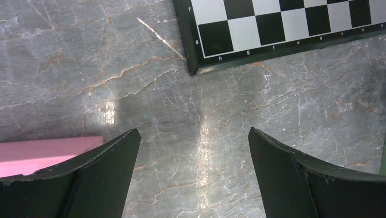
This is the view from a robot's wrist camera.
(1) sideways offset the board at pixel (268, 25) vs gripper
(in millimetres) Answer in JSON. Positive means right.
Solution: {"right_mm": 79}
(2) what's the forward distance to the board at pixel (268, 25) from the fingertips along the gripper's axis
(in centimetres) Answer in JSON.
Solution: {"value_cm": 12.0}
